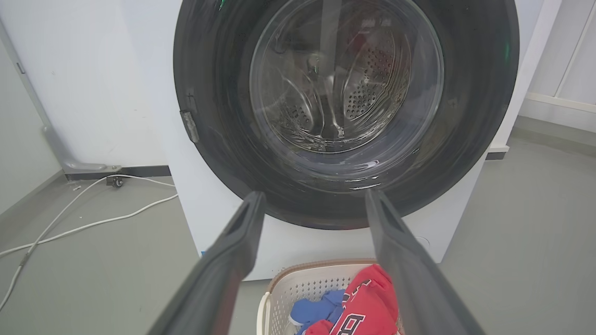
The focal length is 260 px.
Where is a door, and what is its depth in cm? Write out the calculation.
Position in the image: (214, 104)
Opposite edges: (180, 115), (504, 115)
Apparent span = 504 - 180 = 324 px
True span ≈ 48.6 cm
Distance = focal length * true span / apparent span = 260 * 48.6 / 324 = 39.0 cm
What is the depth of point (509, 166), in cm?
121.2
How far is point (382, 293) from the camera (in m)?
0.503
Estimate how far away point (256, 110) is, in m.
0.420
